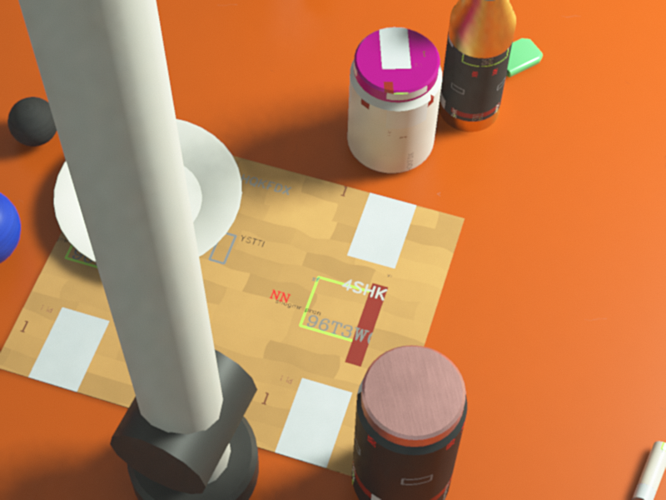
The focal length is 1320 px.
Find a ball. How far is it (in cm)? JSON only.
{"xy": [32, 122], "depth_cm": 111.9}
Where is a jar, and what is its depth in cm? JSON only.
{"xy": [408, 426], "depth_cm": 84.9}
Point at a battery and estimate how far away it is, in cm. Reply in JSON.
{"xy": [652, 472], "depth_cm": 98.5}
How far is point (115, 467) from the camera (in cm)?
99.8
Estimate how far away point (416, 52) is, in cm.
106.7
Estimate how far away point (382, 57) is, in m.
1.064
